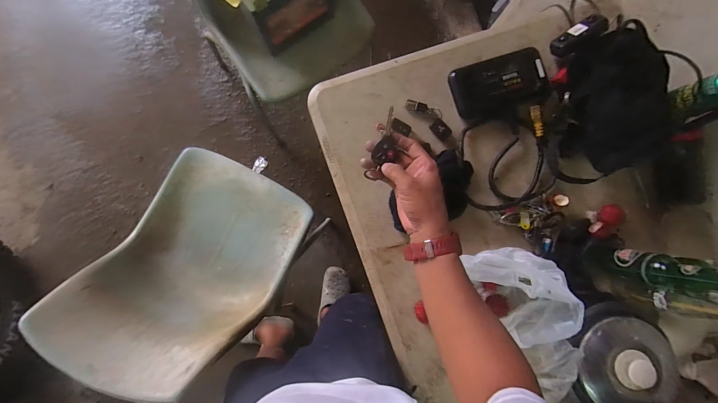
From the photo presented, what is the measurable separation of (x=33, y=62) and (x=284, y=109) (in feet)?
3.70

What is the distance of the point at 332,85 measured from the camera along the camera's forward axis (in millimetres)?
659

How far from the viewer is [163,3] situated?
1.38 m

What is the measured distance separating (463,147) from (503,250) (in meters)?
0.24

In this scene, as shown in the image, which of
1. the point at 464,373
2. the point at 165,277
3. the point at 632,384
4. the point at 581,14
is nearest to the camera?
the point at 464,373

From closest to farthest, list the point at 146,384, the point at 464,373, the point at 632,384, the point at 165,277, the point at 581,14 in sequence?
1. the point at 464,373
2. the point at 632,384
3. the point at 146,384
4. the point at 581,14
5. the point at 165,277

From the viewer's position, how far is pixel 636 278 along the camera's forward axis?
24.00 inches

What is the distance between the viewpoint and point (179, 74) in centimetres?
133.4

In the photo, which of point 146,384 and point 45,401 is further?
point 45,401

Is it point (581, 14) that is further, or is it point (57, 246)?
point (57, 246)

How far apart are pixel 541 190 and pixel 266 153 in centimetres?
109.9

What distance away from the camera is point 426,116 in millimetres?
677

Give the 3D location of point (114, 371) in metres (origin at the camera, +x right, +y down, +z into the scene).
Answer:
(-0.492, 0.343, 0.618)

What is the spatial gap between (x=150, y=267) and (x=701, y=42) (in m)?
1.34

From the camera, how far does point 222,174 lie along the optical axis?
0.94 m

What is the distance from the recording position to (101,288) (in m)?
0.72

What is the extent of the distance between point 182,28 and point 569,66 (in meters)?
1.49

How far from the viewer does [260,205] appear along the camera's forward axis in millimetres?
960

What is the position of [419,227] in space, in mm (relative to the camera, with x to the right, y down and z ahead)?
(82, 35, 419)

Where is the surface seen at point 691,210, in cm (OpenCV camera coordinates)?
(78.1, 2.0, 72.2)

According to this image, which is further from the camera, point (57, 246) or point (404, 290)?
point (57, 246)

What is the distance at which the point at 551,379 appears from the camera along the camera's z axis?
54.6 cm

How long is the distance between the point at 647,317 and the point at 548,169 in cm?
35.3
